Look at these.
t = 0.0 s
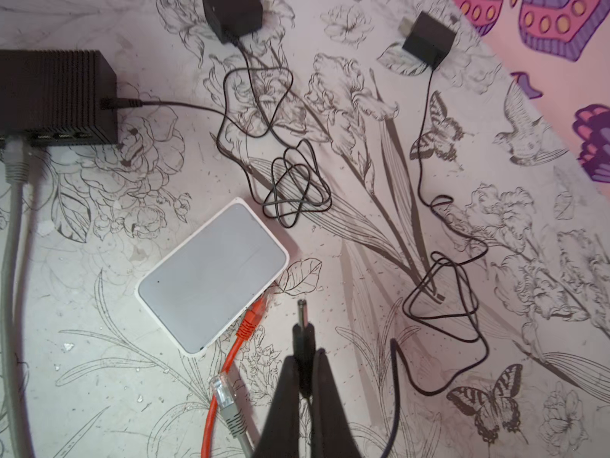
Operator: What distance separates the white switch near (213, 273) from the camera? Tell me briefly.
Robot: Its depth is about 200 mm.
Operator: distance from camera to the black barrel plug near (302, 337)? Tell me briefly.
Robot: 92 mm from the camera.
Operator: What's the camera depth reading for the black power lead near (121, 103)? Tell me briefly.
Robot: It's 216 mm away.
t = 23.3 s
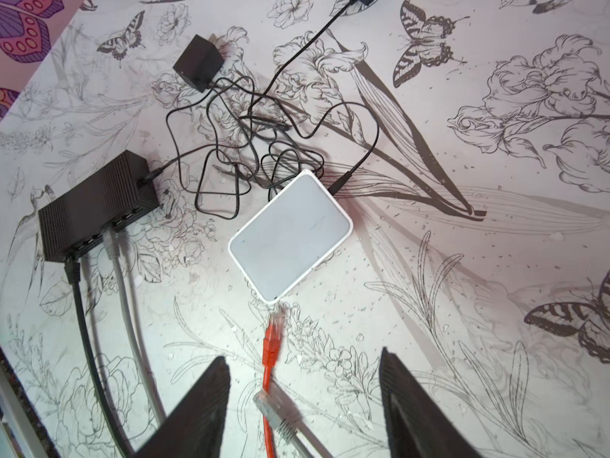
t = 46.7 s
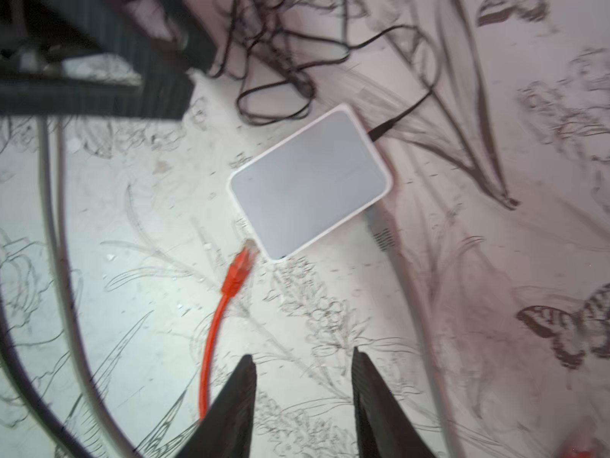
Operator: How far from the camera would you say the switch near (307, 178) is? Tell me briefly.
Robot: It's roughly 182 mm from the lens.
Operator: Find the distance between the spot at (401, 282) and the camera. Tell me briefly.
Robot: The depth is 203 mm.
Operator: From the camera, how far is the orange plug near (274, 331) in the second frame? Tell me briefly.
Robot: 235 mm or so.
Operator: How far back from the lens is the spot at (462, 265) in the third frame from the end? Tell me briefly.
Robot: 273 mm or so.
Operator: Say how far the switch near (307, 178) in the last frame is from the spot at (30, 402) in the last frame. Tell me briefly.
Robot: ~255 mm
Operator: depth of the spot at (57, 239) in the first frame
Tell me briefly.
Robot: Around 202 mm.
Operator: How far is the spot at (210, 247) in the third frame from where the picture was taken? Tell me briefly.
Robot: Depth: 201 mm.
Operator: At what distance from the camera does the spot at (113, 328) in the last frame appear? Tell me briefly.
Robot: I'd estimate 197 mm.
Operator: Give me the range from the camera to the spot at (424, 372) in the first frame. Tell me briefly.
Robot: The depth is 244 mm.
